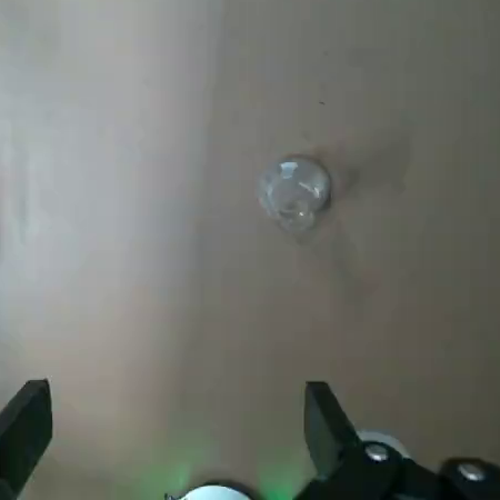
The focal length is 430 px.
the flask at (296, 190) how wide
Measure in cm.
around 9.4 cm
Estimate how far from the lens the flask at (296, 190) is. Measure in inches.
around 22.3 in
